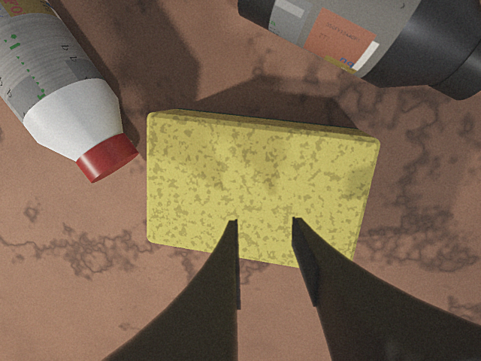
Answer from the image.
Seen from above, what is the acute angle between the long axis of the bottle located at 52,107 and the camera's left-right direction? 56°.
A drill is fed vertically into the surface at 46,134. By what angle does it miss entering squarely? 30°.
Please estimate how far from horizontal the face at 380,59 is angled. 48°.
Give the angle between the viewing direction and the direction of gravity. 19°.
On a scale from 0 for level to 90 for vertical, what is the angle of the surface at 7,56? 14°.
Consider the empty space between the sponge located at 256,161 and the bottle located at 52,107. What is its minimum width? 1.3 centimetres.
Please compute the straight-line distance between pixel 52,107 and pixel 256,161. 9.7 centimetres.
